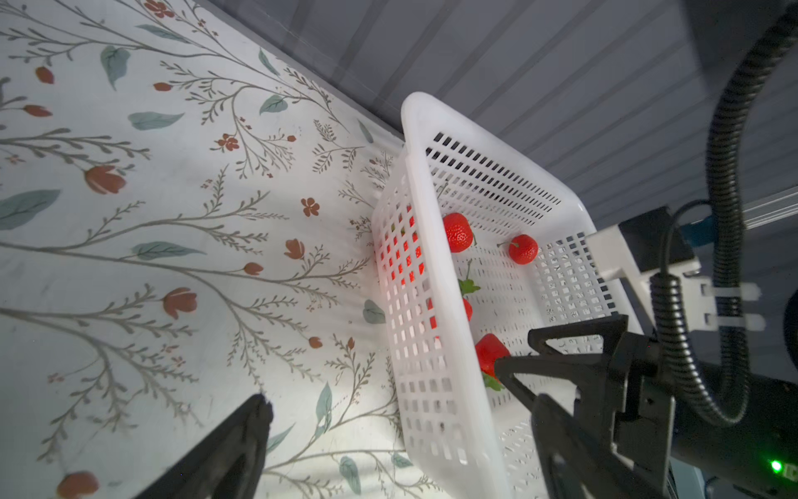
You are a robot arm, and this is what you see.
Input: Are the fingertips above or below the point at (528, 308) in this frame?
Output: Below
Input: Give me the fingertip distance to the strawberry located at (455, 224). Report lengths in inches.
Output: 8.1 in
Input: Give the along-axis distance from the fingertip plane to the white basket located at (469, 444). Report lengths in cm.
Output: 0.6 cm
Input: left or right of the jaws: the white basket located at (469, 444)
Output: Right
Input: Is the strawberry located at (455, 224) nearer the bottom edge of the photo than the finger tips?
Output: No
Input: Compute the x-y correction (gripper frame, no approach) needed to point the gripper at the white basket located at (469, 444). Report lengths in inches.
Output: Right: 1.1 in, down: 1.2 in
